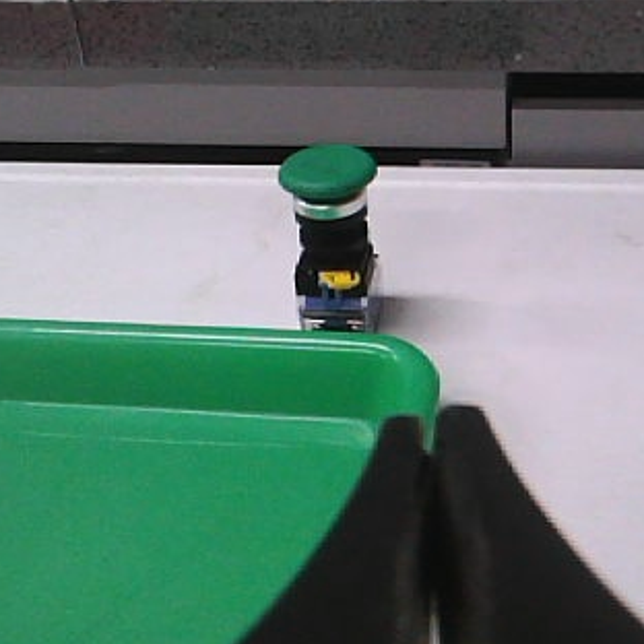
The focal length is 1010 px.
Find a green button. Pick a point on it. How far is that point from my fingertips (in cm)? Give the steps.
Where the fingertips would meet: pixel (448, 490), depth ~ 11.7 cm
Green button: pixel (327, 174), depth ~ 39.1 cm
Forward = object depth - fingertip depth = 39.1 - 11.7 = 27.4 cm
Right of the fingertips ~ -4.0 cm
Down from the fingertips ~ -4.6 cm
Straight-line distance = sqrt(forward**2 + right**2 + down**2) = sqrt(27.4**2 + (-4.0)**2 + (-4.6)**2) = 28.1 cm
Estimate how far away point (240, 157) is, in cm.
58.0
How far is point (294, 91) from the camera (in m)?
0.55
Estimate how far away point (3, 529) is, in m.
0.34
